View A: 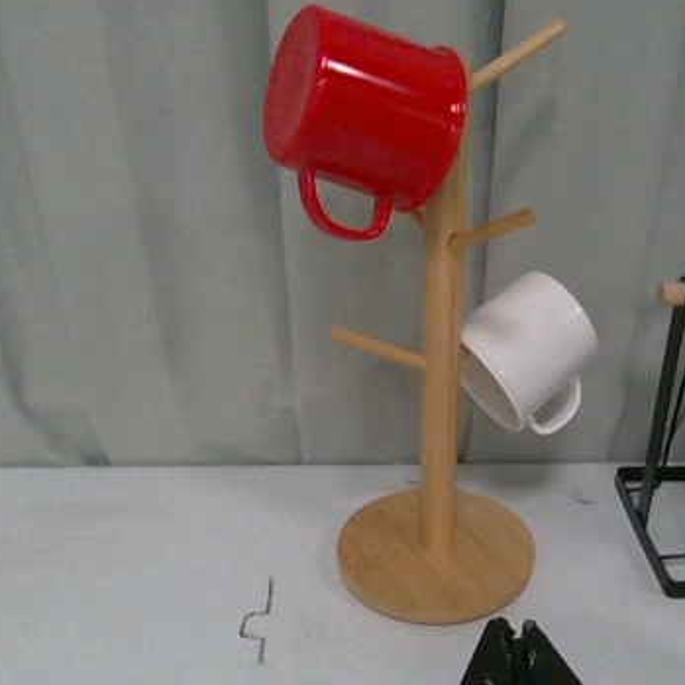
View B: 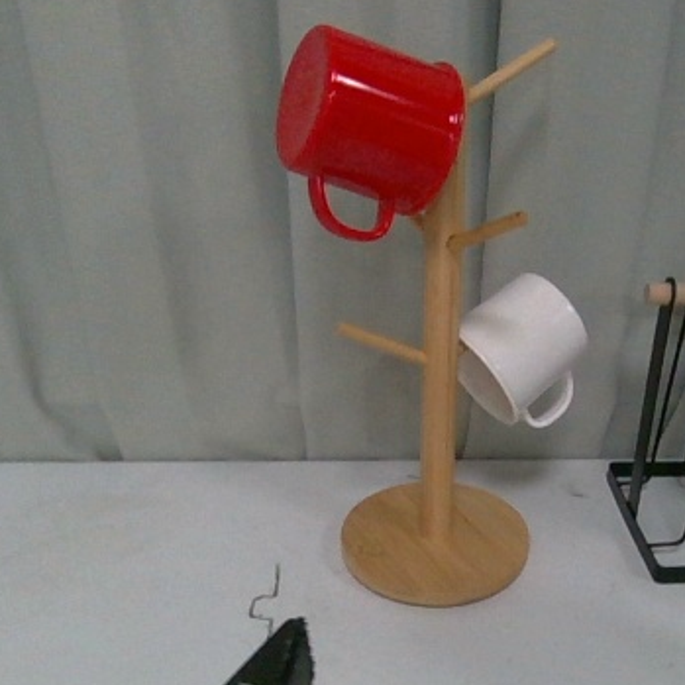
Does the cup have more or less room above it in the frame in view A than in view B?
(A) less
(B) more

(B) more

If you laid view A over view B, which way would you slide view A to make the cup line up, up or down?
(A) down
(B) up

(B) up

